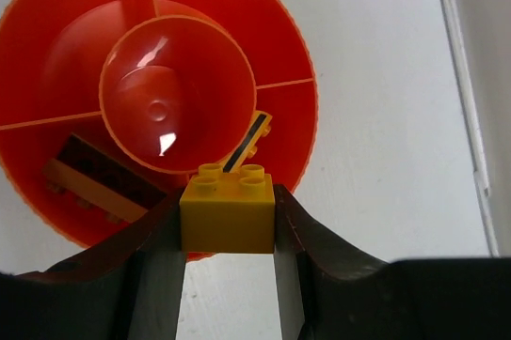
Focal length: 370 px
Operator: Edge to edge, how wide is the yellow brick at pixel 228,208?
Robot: about 3.1 centimetres
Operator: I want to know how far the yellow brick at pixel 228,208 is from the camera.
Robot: about 12.2 centimetres
